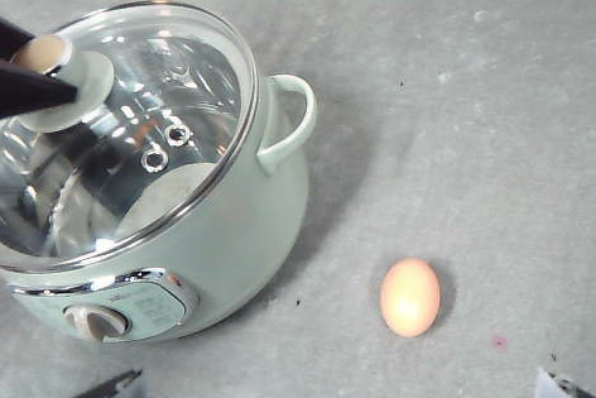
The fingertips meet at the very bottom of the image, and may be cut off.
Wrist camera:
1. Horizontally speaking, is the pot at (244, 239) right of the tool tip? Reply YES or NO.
NO.
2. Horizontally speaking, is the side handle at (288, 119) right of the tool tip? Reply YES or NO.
NO.
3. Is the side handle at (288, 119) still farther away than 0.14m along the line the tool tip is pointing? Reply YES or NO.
YES.
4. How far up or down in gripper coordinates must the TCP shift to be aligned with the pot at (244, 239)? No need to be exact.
The up/down move of the end effector in its own frame that lines it up with the pot at (244, 239) is 5cm down.
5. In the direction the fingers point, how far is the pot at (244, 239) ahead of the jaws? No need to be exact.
I'd say 26cm.
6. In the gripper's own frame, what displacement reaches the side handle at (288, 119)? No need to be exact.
It's 5cm to the left, 3cm up and 30cm forward in the gripper's frame.
